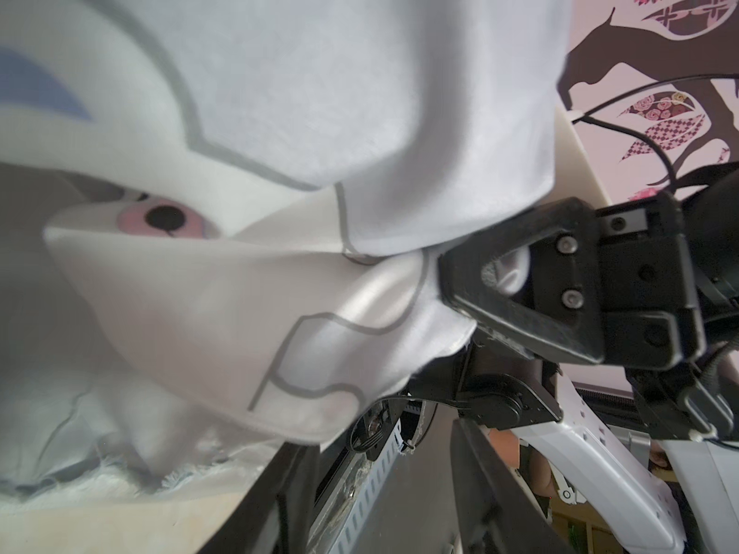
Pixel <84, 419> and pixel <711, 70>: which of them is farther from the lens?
pixel <711, 70>
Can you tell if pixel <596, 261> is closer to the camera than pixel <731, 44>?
Yes.
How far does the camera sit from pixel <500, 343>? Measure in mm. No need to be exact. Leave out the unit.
117
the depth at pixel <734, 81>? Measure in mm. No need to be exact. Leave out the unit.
346
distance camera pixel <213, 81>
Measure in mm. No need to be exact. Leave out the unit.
50
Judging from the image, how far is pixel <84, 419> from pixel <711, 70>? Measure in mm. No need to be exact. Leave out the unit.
632
